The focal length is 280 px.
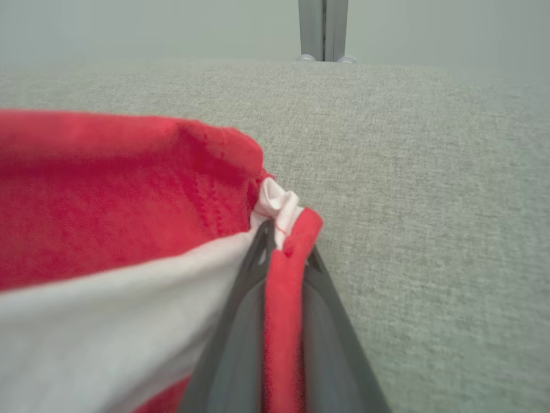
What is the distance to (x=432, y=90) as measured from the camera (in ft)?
0.543

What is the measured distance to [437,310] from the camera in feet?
0.282

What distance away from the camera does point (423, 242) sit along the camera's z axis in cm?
10.0

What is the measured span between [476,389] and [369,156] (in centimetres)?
9.2

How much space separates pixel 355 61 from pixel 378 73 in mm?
330

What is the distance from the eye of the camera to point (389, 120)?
0.148 m

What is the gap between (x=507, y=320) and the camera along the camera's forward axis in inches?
3.23

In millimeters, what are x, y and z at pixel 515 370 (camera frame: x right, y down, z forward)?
(65, 44, 74)

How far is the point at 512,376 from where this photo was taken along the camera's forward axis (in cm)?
7.4

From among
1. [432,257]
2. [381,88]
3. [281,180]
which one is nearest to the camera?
[432,257]

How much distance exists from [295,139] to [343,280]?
0.077 m

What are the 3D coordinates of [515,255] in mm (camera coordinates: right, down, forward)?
(81, 16, 94)

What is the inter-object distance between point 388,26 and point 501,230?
0.433 m

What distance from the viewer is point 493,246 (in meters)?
0.097

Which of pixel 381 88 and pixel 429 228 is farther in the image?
pixel 381 88

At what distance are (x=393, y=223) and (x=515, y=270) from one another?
0.131 feet

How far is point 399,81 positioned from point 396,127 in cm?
5.3

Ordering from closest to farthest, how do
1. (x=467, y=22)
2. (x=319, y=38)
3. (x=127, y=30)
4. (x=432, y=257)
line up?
(x=432, y=257) → (x=467, y=22) → (x=319, y=38) → (x=127, y=30)

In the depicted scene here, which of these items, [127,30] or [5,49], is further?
[5,49]

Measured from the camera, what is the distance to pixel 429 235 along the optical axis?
102 millimetres

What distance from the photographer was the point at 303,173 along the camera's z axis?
127 millimetres

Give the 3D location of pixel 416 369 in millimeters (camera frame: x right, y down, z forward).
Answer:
(39, 45, 77)
